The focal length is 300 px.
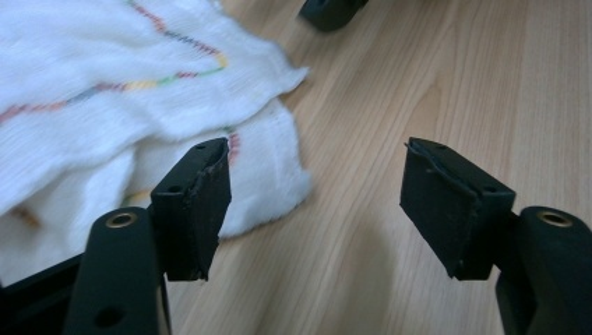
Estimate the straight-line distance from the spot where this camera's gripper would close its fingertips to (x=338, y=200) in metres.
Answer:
0.018

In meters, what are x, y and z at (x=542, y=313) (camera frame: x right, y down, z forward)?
(0.041, 0.024, 0.050)

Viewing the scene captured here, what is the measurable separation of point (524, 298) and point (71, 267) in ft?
0.302

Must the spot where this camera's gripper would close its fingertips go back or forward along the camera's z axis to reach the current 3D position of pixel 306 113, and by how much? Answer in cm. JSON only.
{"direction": "forward", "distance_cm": 3.3}

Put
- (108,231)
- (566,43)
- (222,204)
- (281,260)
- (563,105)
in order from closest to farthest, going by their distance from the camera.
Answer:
(108,231) < (222,204) < (281,260) < (563,105) < (566,43)

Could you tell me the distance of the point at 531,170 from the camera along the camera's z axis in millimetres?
129

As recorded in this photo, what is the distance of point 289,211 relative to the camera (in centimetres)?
12.0

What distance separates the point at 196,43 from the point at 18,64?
69mm

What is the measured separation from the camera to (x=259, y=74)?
145 millimetres

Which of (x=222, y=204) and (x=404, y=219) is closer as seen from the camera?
(x=222, y=204)

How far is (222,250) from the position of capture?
4.45 inches

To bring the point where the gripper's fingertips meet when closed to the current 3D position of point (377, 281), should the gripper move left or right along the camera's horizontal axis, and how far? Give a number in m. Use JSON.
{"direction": "right", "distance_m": 0.019}

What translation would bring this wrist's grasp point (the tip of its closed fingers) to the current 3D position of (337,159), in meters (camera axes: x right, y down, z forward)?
(0.008, -0.005, 0.021)

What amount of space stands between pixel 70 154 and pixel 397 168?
12.3 cm

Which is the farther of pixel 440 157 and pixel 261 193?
pixel 261 193

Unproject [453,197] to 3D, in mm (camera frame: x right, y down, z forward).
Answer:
(38, 7, 74)

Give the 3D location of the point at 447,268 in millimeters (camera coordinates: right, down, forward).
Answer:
(39, 26, 78)

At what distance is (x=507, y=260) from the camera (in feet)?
0.221

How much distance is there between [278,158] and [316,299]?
0.058m

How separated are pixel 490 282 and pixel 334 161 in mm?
73

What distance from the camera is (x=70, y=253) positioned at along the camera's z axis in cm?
9.1

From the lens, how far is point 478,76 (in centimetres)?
15.7

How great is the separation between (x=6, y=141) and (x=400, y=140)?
0.485 feet

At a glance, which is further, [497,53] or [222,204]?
[497,53]

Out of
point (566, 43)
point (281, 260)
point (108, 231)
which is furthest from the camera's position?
point (566, 43)

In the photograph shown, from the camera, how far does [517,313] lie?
60 mm

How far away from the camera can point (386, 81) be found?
155mm
